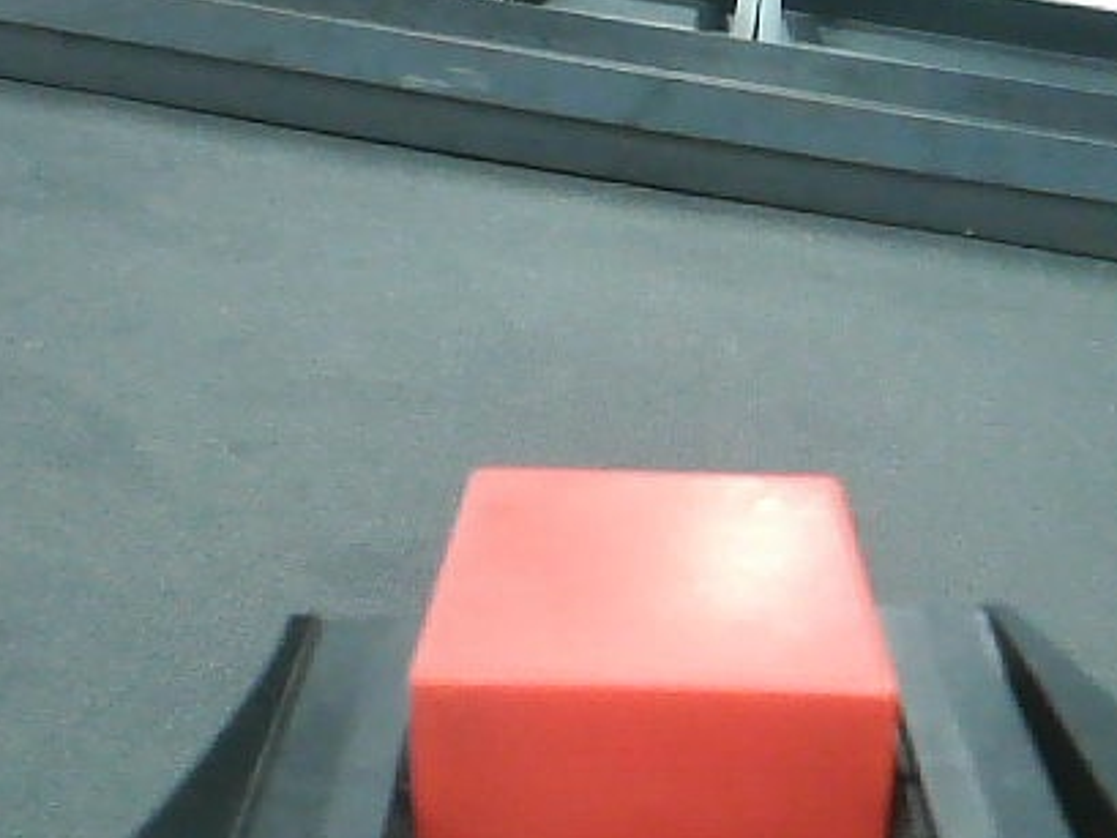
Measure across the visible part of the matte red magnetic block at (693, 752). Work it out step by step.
Physical span ≈ 3.3 cm
Edge pixels: (411, 752), (897, 752)
Span in the image = 897 − 411 = 486 px
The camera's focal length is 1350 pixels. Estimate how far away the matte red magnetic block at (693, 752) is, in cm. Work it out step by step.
Distance from the camera = focal length × physical span / span in the image = 1350 × 3.3 / 486 = 9.2 cm
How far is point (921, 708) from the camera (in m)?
0.095
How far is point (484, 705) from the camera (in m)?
0.091
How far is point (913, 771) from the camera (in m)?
0.092
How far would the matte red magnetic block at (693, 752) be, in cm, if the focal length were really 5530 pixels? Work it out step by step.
Distance from the camera = focal length × physical span / span in the image = 5530 × 3.3 / 486 = 37.5 cm
